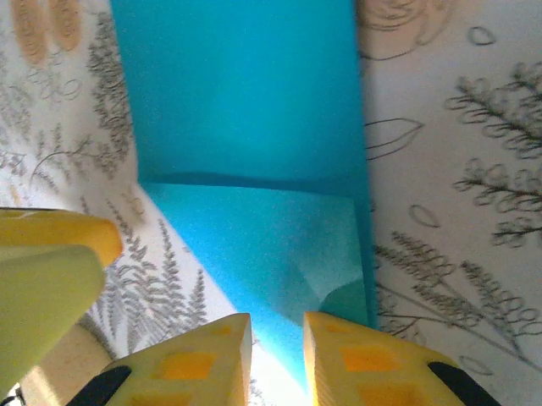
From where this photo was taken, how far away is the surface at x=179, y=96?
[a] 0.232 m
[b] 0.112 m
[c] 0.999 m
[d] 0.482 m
[b]
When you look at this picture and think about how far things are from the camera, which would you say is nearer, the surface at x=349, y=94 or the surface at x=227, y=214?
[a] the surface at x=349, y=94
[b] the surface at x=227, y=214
[a]
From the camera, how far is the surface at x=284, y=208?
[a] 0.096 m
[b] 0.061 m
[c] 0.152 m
[a]
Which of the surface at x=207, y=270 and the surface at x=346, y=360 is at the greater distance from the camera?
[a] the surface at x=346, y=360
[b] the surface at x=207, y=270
[b]
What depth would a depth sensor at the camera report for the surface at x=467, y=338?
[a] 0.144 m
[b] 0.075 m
[b]
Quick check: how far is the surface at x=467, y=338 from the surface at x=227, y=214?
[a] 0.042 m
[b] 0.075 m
[b]
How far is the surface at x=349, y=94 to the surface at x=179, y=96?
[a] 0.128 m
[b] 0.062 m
[b]
